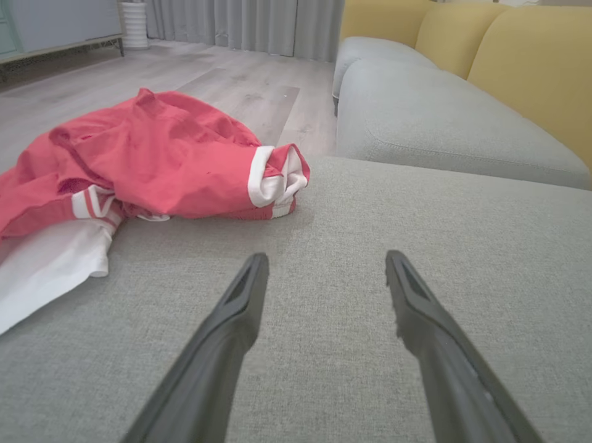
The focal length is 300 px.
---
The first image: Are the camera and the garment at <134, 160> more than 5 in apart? Yes
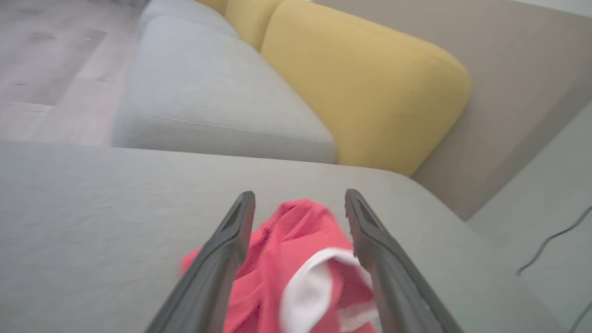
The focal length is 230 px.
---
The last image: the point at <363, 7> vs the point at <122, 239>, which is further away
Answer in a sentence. That's the point at <363, 7>.
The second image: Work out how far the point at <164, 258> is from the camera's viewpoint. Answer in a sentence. The camera is 7.8 in from the point at <164, 258>.
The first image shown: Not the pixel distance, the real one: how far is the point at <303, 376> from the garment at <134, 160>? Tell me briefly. Around 8.7 in, point to point.
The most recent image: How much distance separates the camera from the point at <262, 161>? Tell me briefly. 15.7 in or so.
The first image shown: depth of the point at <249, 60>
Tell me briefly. Estimated at 121.1 in.
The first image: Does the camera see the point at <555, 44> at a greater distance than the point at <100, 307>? Yes
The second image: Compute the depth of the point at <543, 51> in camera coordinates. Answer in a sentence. It's about 23.3 in away.
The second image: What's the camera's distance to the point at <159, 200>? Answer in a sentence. It's about 9.8 in away.
